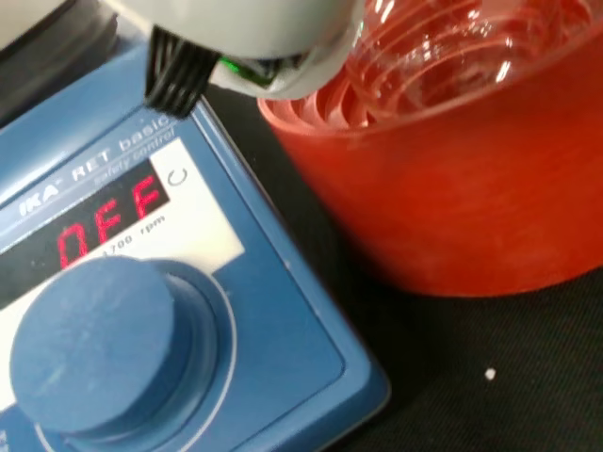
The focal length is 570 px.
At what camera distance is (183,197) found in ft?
0.405

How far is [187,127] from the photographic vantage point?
0.444ft

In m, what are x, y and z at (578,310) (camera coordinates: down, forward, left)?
(0.016, 0.114, -0.054)

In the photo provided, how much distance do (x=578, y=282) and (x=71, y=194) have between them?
11.4cm

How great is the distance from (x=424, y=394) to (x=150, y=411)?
0.175 feet

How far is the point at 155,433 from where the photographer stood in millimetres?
95

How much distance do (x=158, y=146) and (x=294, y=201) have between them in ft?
0.203

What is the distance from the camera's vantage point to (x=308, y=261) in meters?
0.107

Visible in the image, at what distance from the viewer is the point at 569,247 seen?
115 mm

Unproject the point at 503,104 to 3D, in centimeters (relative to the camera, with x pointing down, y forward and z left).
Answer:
(-2.0, 9.5, -3.3)

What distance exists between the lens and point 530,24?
12.8 centimetres

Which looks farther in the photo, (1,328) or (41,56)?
(41,56)

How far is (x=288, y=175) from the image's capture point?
20.1cm

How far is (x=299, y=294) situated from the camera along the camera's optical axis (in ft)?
0.336

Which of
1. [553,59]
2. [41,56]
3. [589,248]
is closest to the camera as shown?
[553,59]

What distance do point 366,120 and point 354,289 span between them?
0.043 metres

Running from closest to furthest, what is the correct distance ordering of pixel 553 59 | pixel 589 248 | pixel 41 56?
pixel 553 59 < pixel 589 248 < pixel 41 56

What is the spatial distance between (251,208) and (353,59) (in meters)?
0.047

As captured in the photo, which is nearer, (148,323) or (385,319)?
(148,323)

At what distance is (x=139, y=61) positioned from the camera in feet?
0.519

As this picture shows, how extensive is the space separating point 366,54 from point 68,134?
0.078 m

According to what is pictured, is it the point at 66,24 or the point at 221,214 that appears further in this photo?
the point at 66,24

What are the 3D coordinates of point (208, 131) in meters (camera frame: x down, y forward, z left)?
(-0.022, 0.132, 0.022)
